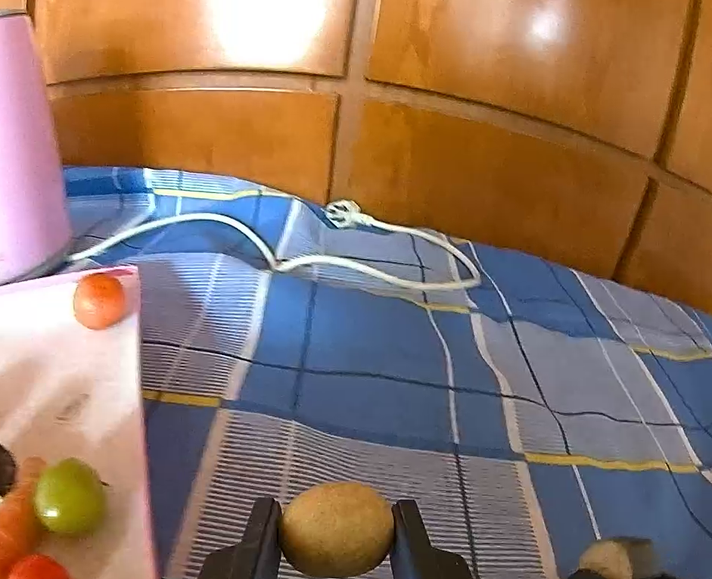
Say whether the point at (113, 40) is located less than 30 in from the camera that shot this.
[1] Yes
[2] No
1
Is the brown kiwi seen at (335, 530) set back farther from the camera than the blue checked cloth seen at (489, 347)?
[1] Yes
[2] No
2
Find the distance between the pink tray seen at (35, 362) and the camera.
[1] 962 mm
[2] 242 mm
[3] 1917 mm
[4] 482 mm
2
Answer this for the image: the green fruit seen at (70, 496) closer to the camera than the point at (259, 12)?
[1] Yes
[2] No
1
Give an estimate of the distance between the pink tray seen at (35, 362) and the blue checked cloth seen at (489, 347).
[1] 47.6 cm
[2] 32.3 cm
2
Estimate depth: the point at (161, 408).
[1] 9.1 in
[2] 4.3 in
1
